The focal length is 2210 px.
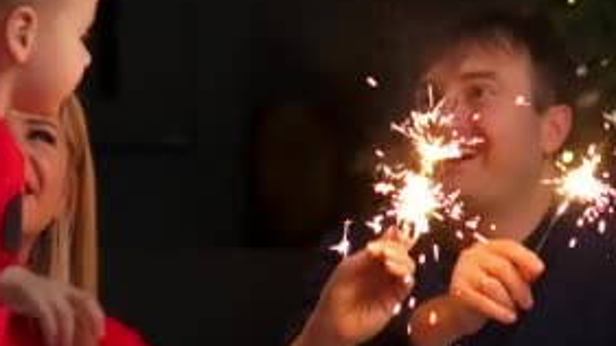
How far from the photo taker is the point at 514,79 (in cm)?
250

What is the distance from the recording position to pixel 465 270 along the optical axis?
2.08m

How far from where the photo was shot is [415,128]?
2165 mm

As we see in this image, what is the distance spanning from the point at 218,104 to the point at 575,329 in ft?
4.66

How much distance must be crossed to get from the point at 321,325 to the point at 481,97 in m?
0.56

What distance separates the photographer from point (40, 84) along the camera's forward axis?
1.78 metres

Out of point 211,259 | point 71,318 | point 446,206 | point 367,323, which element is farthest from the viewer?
point 211,259

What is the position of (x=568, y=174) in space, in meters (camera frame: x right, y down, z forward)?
(0.30, 0.00, 2.51)

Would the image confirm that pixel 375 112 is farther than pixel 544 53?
Yes

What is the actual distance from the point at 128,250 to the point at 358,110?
1.85ft

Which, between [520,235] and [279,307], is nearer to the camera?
[520,235]

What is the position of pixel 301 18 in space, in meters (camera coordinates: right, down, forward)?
(-0.01, -0.27, 3.90)

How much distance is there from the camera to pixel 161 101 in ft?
12.3

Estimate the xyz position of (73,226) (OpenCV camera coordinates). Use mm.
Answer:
(-213, 49, 2007)

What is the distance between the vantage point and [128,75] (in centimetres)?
373

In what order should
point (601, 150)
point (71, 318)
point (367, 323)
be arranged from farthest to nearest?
point (601, 150) > point (367, 323) > point (71, 318)

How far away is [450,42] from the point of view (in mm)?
2526

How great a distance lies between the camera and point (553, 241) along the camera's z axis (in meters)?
2.49

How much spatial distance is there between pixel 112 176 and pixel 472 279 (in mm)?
1740

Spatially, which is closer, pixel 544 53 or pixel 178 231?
pixel 544 53

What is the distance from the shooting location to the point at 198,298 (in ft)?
11.5

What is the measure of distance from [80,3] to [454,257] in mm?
854

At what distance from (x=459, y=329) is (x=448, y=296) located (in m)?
0.03
